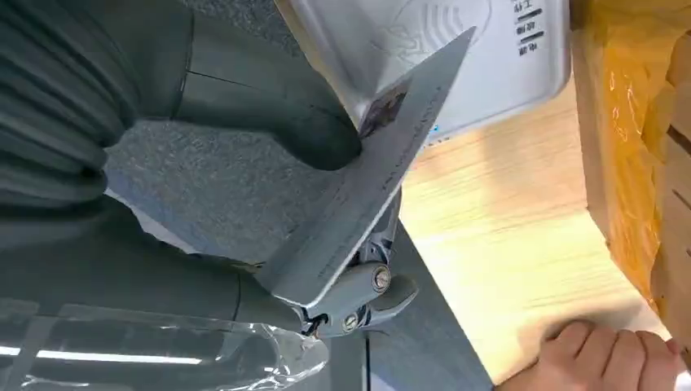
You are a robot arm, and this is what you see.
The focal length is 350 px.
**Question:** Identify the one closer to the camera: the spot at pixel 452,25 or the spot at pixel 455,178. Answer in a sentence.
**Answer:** Between the spot at pixel 452,25 and the spot at pixel 455,178, the one more in the foreground is the spot at pixel 452,25.

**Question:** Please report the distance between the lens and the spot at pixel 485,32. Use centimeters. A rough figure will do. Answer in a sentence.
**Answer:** In this image, the depth of the spot at pixel 485,32 is roughly 13 cm.

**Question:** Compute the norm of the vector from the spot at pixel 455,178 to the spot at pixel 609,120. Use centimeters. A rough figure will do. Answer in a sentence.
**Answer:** Measured point to point, the spot at pixel 455,178 and the spot at pixel 609,120 are 9 cm apart.

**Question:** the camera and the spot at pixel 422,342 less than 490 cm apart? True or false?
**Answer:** true

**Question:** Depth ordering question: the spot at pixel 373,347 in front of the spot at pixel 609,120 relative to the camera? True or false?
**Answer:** false

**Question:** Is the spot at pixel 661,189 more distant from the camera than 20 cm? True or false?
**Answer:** false

